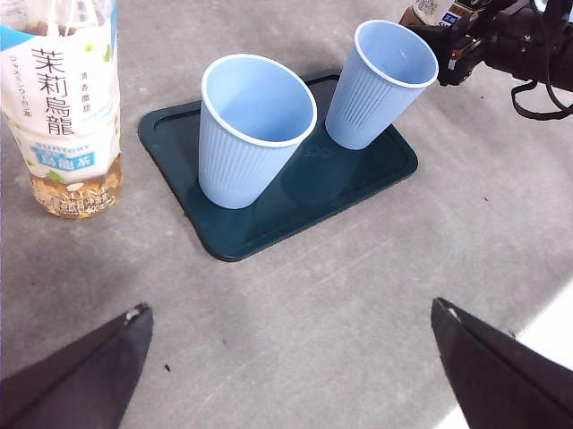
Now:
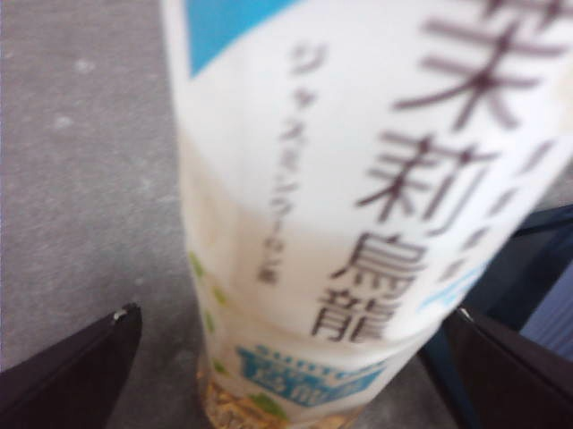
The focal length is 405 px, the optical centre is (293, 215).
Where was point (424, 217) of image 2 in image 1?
[60, 92]
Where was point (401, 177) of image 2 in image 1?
[47, 83]
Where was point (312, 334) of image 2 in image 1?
[49, 133]
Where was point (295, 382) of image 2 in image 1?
[57, 158]
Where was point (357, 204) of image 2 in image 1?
[40, 90]
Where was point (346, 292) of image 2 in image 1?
[52, 116]
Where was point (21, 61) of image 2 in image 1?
out of view
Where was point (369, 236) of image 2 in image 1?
[48, 98]
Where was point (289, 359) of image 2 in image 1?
[49, 147]
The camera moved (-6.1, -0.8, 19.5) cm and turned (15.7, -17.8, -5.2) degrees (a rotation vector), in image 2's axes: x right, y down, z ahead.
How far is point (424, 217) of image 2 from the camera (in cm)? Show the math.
Match in image 1: (60, 92)
Lens distortion: small
With the camera's turn undone = (60, 92) rotated by (-15.7, 17.8, 5.2) degrees = (218, 202)
Shift in x = 218 - 424 = -206 px
Pixels from centre = 218 - 293 = -75 px
Depth = (focal length * move right - pixels from centre * move ahead) / shift = (405 * (-6.1) - (-75) * 19.5) / (-206) = (-2470.5 - (-1462.5)) / (-206) = -1008 / (-206) = 4.9 cm
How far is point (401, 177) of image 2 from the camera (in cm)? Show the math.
Match in image 1: (47, 83)
Lens distortion: small
With the camera's turn undone = (47, 83) rotated by (-15.7, 17.8, 5.2) degrees = (210, 194)
Shift in x = 210 - 401 = -191 px
Pixels from centre = 210 - 293 = -83 px
Depth = (focal length * move right - pixels from centre * move ahead) / shift = (405 * (-6.1) - (-83) * 19.5) / (-191) = (-2470.5 - (-1618.5)) / (-191) = -852 / (-191) = 4.5 cm
